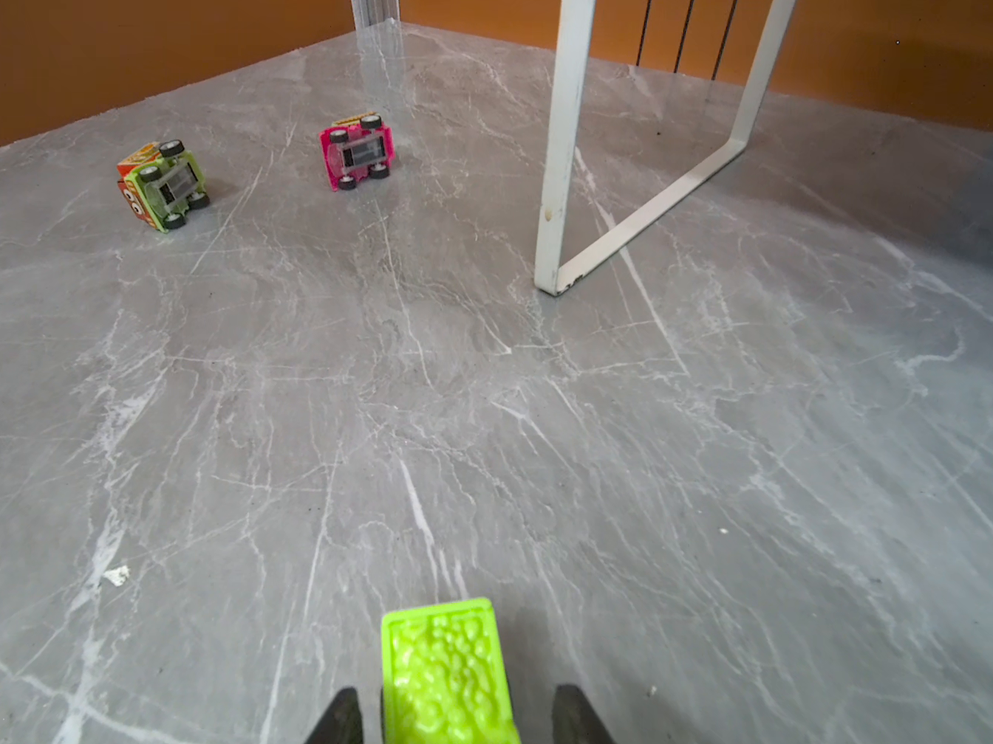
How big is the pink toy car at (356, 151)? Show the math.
True size ≈ 4.3 cm
Endpoints: (325, 159), (392, 144)
Apparent size = √((392 − 325)² + (159 − 144)²) = 69 px
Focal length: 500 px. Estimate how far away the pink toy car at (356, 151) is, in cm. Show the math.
Distance from the camera = focal length × true size ÷ apparent size = 500 × 4.3 ÷ 69 = 31.2 cm
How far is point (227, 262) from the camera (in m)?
0.26
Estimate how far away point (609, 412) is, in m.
0.18
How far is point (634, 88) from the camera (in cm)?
39.9
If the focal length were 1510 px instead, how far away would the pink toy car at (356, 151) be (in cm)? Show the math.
Distance from the camera = focal length × true size ÷ apparent size = 1510 × 4.3 ÷ 69 = 94.1 cm
